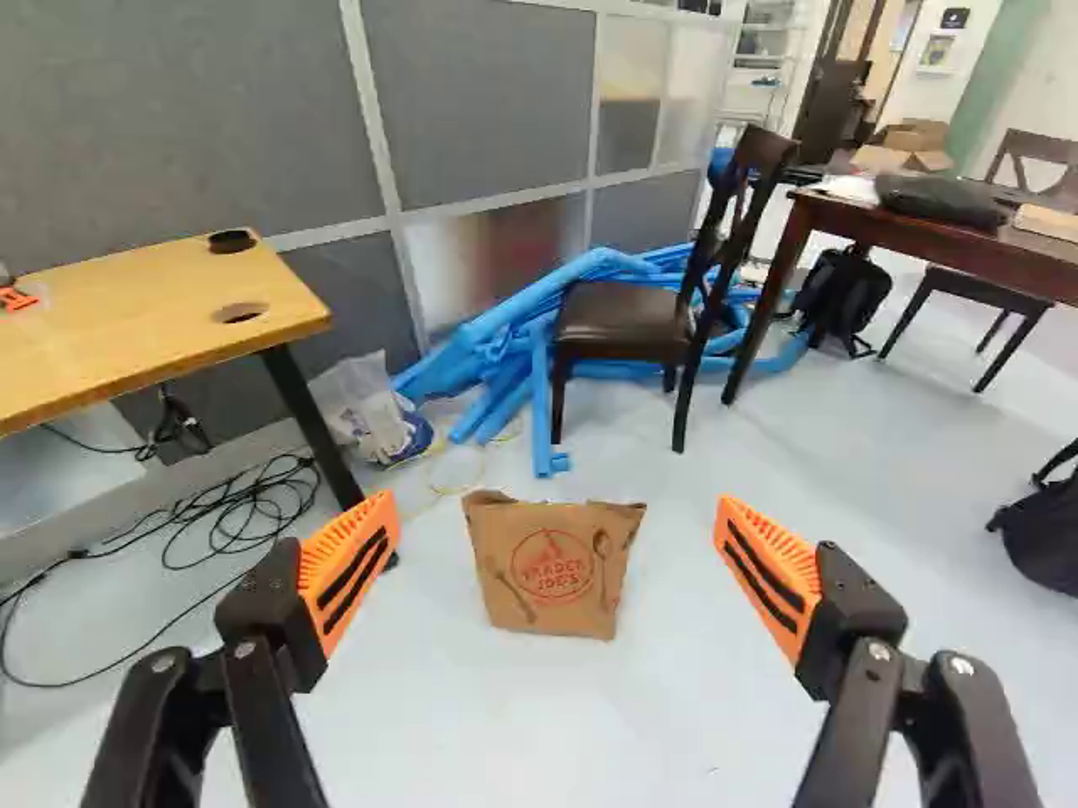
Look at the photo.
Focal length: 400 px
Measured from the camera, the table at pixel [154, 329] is 23 in away.
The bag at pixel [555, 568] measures 13 in across.
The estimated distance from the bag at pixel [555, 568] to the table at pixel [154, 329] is 32 in.
